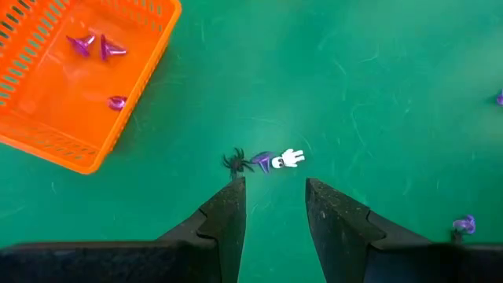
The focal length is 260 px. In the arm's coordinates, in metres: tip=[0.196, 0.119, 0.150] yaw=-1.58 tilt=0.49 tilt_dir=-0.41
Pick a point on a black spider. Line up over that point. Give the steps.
Black spider: at (235, 161)
Spot straight below the gripper: (232, 177)
Gap right in the picture ≈ 0.003 m
Gap up in the picture ≈ 0.017 m
Picture right, in the arm's axes = (cos(yaw), sin(yaw)) = (cos(-1.58), sin(-1.58)) = (-0.009, -1.000)
Picture up, in the arm's axes = (-sin(yaw), cos(yaw)) = (1.000, -0.009)
Move = gap right × picture right + gap up × picture up = 0.003 × (-0.009, -1.000) + 0.017 × (1.000, -0.009) = (0.017, -0.003) m
New position = tip + move = (0.196, 0.119) + (0.017, -0.003) = (0.213, 0.116) m
Distance to move = √(0.017² + (-0.003)²) = 0.017 m
Lined up to begin with (within 0.02 m)? 0.017 < 0.02, so yes
